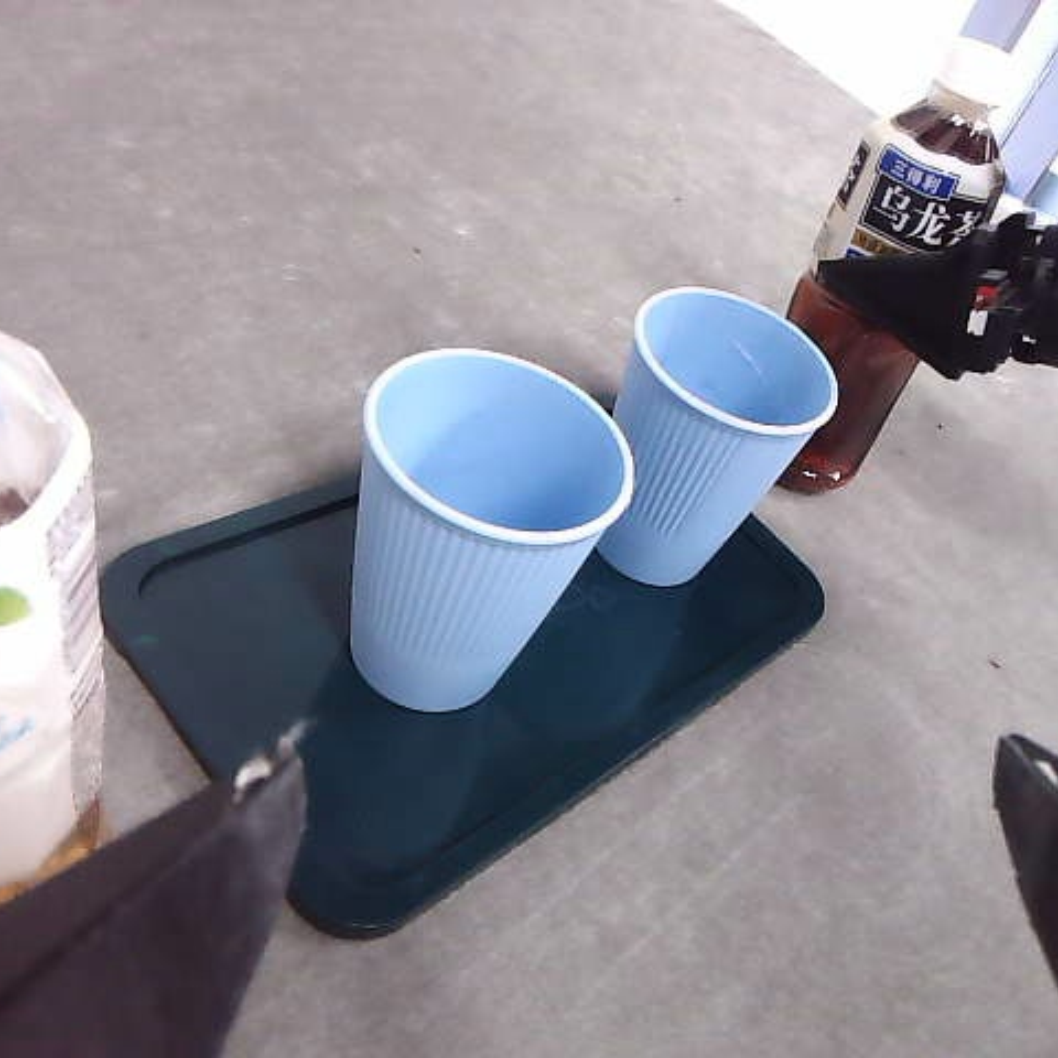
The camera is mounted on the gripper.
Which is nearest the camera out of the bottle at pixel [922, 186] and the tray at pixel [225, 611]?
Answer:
Pretty sure it's the tray.
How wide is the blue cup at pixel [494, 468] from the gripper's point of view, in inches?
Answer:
It measures about 2.9 inches.
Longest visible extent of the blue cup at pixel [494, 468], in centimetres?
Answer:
close to 12.0 centimetres
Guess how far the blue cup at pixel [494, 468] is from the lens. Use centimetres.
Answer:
Maybe 36.4 centimetres.
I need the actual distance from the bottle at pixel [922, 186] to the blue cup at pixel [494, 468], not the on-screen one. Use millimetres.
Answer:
About 217 millimetres.
